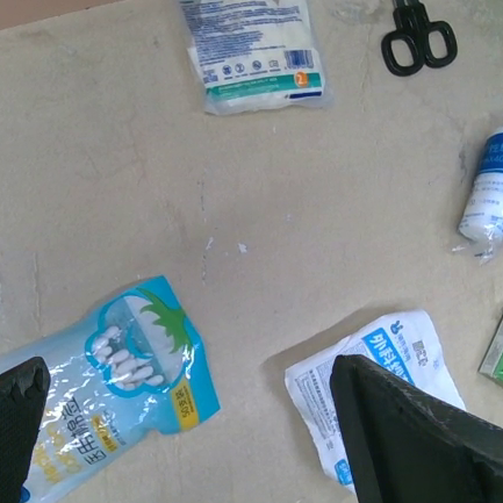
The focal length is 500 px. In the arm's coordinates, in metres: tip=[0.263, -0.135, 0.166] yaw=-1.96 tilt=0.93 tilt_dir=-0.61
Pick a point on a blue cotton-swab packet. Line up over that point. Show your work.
Blue cotton-swab packet: pixel (122, 366)
Going straight down, the gripper lands at: (141, 343)
Error right in the picture ≈ -0.011 m
Error up in the picture ≈ -0.012 m
Picture right, in the arm's axes = (cos(yaw), sin(yaw)) = (cos(-1.96), sin(-1.96)) = (-0.379, -0.925)
Picture up, in the arm's axes = (-sin(yaw), cos(yaw)) = (0.925, -0.379)
Move = error right × picture right + error up × picture up = -0.011 × (-0.379, -0.925) + (-0.012) × (0.925, -0.379) = (-0.007, 0.015) m
Goal = tip + move = (0.263, -0.135) + (-0.007, 0.015) = (0.256, -0.120) m
Distance to move = √((-0.007)² + 0.015²) = 0.017 m
Already lined up (within 0.02 m)? 0.017 < 0.02, so yes
